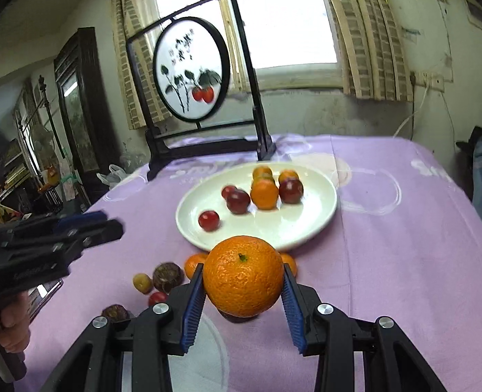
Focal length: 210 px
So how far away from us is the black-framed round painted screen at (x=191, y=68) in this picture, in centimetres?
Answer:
44.2
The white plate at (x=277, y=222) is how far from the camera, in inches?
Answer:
12.2
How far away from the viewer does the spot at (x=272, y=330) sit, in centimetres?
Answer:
17.6
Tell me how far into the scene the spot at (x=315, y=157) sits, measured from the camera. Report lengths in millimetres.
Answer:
457
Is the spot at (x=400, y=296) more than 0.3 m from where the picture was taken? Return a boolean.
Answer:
False
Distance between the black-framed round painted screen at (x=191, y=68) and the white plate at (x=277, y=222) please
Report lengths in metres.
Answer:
0.418
